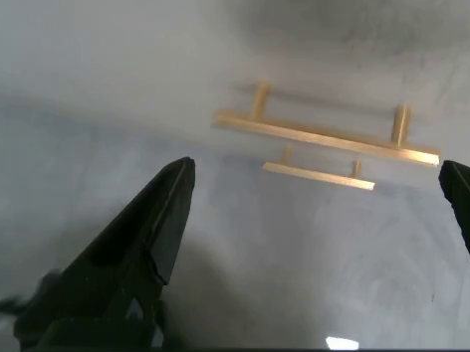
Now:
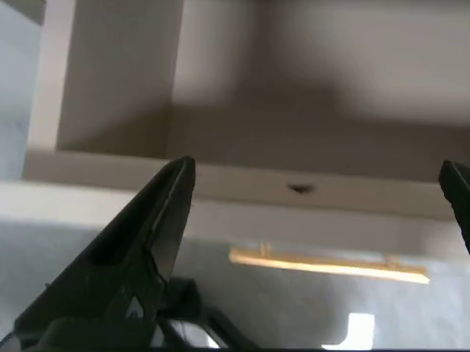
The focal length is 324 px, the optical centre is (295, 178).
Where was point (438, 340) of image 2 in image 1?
out of view
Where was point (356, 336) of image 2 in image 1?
out of view
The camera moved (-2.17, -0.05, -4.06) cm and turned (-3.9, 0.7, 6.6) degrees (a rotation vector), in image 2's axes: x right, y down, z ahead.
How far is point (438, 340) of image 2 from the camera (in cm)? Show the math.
Match in image 1: out of view, so can't triangulate
Depth by eye ~ 60.8 cm
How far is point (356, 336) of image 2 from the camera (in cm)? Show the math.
Match in image 1: out of view, so can't triangulate
Depth by eye ~ 63.0 cm
